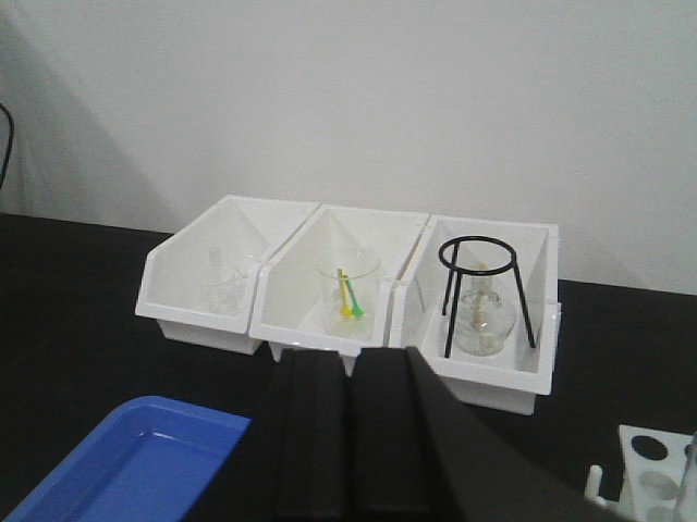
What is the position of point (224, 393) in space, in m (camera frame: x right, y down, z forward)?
(-0.136, 0.163, 0.600)

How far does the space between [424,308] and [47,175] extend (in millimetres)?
781

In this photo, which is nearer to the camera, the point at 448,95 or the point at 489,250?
the point at 489,250

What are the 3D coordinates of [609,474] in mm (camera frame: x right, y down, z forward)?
(227, 199, 474)

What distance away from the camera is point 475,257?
617 millimetres

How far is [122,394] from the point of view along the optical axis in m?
0.613

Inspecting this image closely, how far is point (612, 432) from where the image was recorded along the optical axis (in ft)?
1.685

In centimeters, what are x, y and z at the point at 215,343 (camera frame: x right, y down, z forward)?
(-16.2, 11.9, 66.0)

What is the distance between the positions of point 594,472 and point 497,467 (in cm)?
38.6

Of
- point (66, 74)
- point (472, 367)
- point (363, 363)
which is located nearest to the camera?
point (363, 363)

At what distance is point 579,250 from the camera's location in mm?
721

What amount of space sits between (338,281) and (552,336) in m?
0.230

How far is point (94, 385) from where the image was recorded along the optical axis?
2.073 feet

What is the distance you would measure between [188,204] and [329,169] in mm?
282

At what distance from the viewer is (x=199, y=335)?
66.1 cm

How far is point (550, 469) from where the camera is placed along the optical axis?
48.3cm

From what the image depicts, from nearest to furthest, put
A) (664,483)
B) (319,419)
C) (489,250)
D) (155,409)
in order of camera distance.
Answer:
1. (319,419)
2. (664,483)
3. (155,409)
4. (489,250)

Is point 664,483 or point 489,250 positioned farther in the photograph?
point 489,250

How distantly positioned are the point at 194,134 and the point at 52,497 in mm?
548

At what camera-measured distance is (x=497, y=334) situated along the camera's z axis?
0.596 metres

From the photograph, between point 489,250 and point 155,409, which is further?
point 489,250

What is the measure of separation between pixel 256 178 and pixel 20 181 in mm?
527

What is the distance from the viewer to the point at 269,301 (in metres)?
0.609
